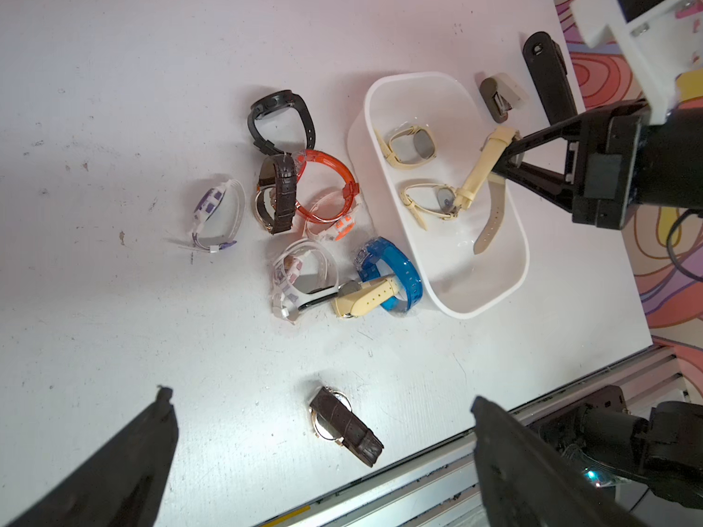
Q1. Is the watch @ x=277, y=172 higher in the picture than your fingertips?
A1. yes

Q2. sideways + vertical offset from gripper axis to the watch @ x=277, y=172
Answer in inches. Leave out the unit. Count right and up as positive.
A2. [-1.4, 0.8]

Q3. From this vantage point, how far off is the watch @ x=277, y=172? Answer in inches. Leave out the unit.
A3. 10.1

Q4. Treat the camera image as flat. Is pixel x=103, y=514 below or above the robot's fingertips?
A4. below

